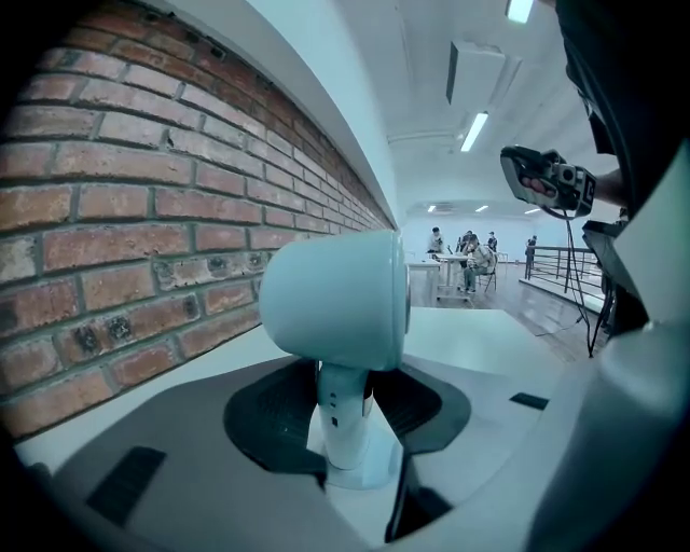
Operator: Please tell me the depth of the spot at pixel 209,244 as seen from the camera. [inches] Reply in plain English.
Robot: 9.5 in from the camera.
Operator: What's the range from the camera to the spot at pixel 197,294 in inches? Reply in plain English.
Robot: Maybe 8.8 in.
Operator: Out of the spot at pixel 261,305 and the spot at pixel 491,332, which is closer in? Reply in plain English.
Robot: The spot at pixel 261,305 is the nearer one.
Operator: depth of the spot at pixel 480,315
[inches] Reply in plain English.
Robot: The camera is 13.3 in from the spot at pixel 480,315.
Operator: How far is the spot at pixel 483,340 from where the picture was taken in inches? Reply in plain English.
Robot: It's roughly 9.5 in from the lens.
Operator: distance camera the spot at pixel 460,279
[inches] Reply in plain English.
Robot: Close to 113.5 in.
Operator: Compute the norm of the vector from the spot at pixel 460,279 to the spot at pixel 261,305. [inches] Reply in plain English.
Robot: About 145.8 in apart.
